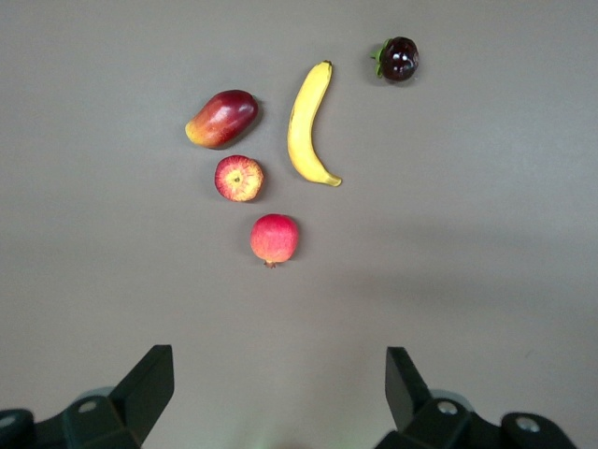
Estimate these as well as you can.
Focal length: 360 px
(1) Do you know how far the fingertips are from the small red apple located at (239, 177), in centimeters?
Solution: ~42.1 centimeters.
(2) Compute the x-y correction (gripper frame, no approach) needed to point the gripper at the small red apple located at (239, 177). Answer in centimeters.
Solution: 8.5 centimeters to the left / 10.6 centimeters up.
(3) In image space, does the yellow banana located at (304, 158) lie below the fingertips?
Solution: No.
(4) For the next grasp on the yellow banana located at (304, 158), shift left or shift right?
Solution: Right.
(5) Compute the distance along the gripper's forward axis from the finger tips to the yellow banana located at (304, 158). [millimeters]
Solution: ~417 millimeters.
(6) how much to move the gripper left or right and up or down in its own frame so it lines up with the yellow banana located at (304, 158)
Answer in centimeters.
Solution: 1.3 centimeters to the right / 13.6 centimeters up.
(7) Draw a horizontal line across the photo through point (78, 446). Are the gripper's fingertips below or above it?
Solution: Above.
